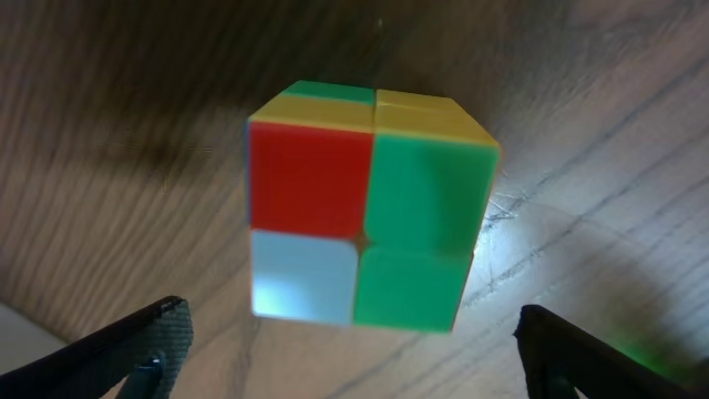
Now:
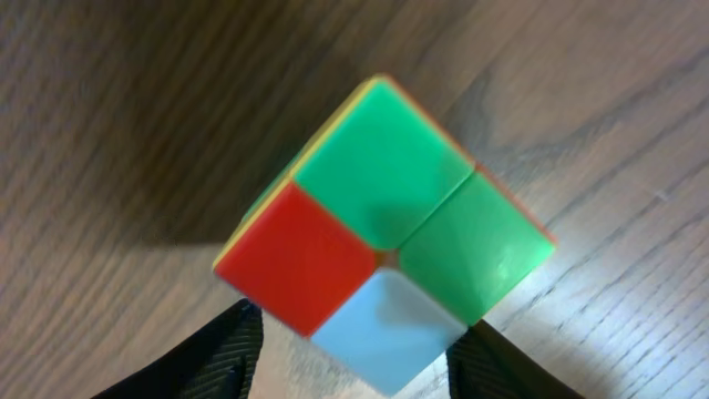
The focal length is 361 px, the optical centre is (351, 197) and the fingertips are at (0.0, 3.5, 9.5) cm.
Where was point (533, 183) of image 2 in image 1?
[618, 67]
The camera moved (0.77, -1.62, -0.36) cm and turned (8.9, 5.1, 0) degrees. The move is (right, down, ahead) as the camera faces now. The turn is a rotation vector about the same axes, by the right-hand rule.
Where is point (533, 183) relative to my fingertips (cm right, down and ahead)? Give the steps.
Same point in image 1: (618, 67)
Lens distortion: small
Without the rotation = (618, 67) rotated by (-8.9, -5.1, 0) degrees = (562, 133)
Disparity in y = 133 − 183 = -50 px
Pixels from centre = 133 − 197 = -64 px
Depth = (focal length × move down − pixels from centre × move ahead) / disparity = (361 × (-1.62) − (-64) × (-0.36)) / (-50) = (-584.82 − 23.04) / (-50) = -607.86 / (-50) = 12.2 cm
Right of the camera = (x − centre x) × depth / focal length = (533 − 351) × 12.2 / 361 = 6.2 cm
Down from the camera = (y − centre y) × depth / focal length = (183 − 197) × 12.2 / 361 = -0.5 cm
Offset = (right, down, depth) − fingertips = (6.2, -0.5, 12.2) − (0.0, 3.5, 9.5) = (6.2, -4.0, 2.7) cm
Would the fingertips close on that exact spot? no
